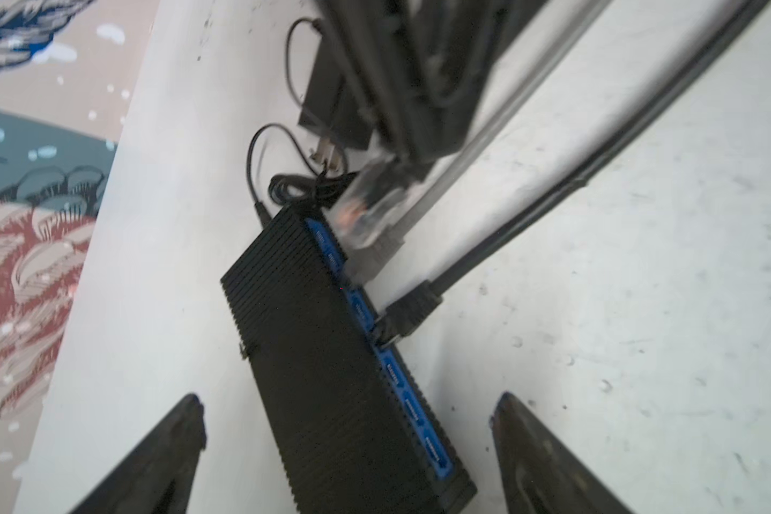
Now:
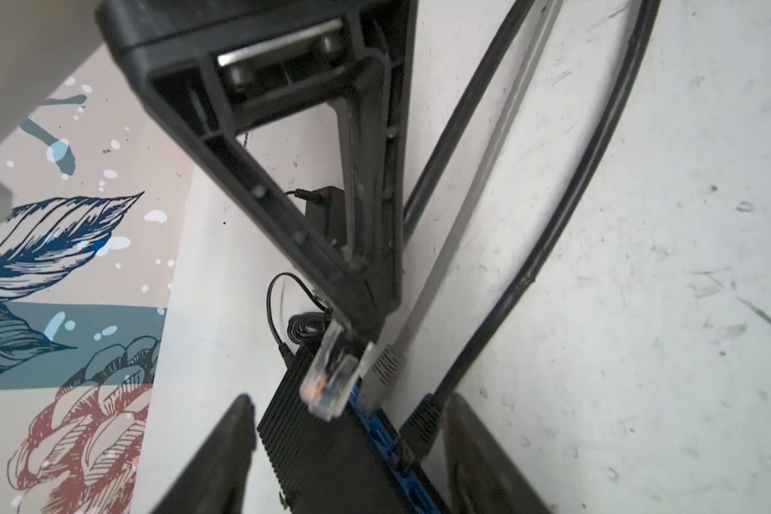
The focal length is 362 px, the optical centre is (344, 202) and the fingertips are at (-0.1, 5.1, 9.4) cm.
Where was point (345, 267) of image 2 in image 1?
[429, 83]
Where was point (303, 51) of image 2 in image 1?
out of view
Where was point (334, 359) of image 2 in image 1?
[378, 190]
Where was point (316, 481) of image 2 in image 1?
[283, 339]
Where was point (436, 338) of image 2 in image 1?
[443, 229]
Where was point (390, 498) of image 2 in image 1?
[363, 368]
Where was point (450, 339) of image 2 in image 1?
[459, 233]
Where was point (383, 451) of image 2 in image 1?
[363, 325]
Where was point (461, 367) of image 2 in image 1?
[474, 260]
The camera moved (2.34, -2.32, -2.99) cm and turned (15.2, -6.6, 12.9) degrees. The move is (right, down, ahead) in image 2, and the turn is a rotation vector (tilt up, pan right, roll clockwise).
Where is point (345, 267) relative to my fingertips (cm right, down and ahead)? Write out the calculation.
In image 1: (429, 83)
Lens distortion: small
Without the rotation = (429, 83) rotated by (-15.2, 6.6, -12.9) degrees = (450, 161)
Shift in y = 161 - 267 = -106 px
Pixels from centre = 161 - 202 = -41 px
Depth = (focal length * move down - pixels from centre * move ahead) / shift = (362 * (-2.32) - (-41) * (-2.99)) / (-106) = (-839.84 - 122.59) / (-106) = -962.43 / (-106) = 9.1 cm
Right of the camera = (x - centre x) * depth / focal length = (345 - 344) * 9.1 / 362 = 0.0 cm
Down from the camera = (y - centre y) * depth / focal length = (267 - 202) * 9.1 / 362 = 1.6 cm
Offset = (right, down, depth) - fingertips = (0.0, 1.6, 9.1) - (-0.1, 5.1, 9.4) = (0.1, -3.5, -0.3) cm
Would closing now pinch that exact spot? no
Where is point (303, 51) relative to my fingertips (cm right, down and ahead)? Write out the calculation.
In image 1: out of view, so can't triangulate
Depth ≈ 7.9 cm
Right of the camera ≈ -0.9 cm
Down from the camera ≈ -3.1 cm
Offset = (right, down, depth) - fingertips = (-0.9, -3.1, 7.9) - (-0.1, 5.1, 9.4) = (-0.8, -8.2, -1.5) cm
Would closing now pinch that exact spot? no
